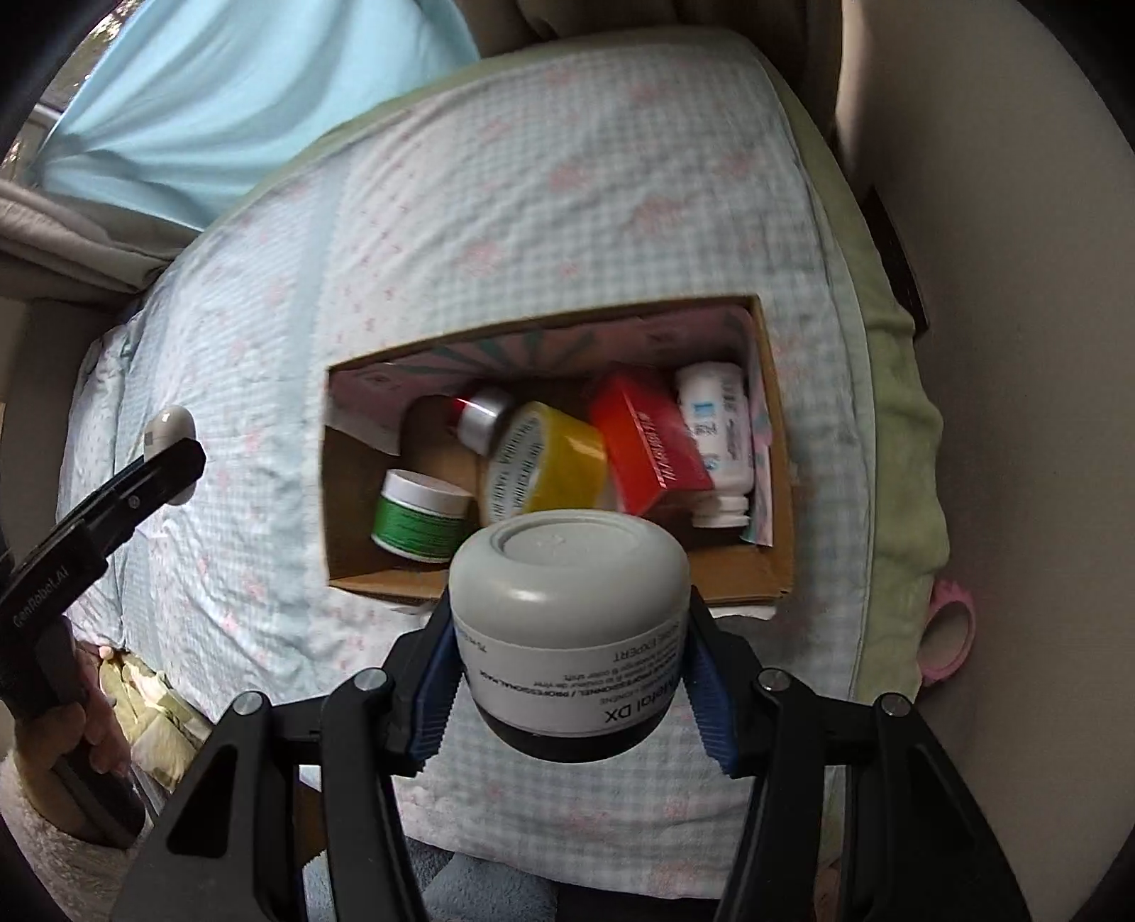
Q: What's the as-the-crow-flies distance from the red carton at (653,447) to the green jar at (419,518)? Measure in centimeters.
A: 17.5
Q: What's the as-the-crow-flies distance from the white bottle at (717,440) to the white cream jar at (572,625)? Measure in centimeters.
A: 21.6
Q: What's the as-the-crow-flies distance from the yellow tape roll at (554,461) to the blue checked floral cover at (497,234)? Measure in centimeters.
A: 26.8
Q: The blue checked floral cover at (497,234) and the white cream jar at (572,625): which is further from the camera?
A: blue checked floral cover
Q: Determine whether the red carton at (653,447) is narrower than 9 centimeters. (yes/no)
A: yes
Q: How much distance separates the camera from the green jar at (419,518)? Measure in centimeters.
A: 30.6
